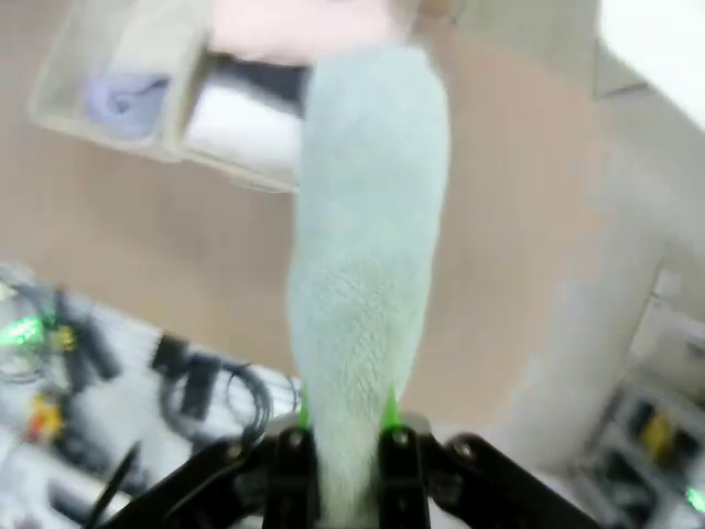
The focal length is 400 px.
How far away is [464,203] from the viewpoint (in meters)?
0.559

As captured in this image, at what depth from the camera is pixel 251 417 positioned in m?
0.770

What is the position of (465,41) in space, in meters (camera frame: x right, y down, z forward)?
(0.167, -0.345, 0.509)

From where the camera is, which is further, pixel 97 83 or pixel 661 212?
pixel 661 212

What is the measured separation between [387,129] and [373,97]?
1.9 cm

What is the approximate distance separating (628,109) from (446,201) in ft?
5.152

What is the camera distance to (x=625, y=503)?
1.581 metres

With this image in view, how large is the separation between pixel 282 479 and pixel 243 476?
15mm

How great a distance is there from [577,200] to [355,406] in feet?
1.984

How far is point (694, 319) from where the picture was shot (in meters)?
1.672

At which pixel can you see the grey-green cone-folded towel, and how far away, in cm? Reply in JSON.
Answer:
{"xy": [364, 254], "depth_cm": 12.9}

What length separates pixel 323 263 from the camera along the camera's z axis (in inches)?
5.09

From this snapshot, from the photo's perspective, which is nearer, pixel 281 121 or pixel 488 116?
pixel 281 121

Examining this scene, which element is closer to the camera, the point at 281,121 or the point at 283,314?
the point at 281,121

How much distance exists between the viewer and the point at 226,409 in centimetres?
76.1

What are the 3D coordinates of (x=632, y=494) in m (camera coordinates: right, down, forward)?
(1.587, 1.249, 1.608)

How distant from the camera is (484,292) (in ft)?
1.934

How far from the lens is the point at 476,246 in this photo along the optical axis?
1.882 ft
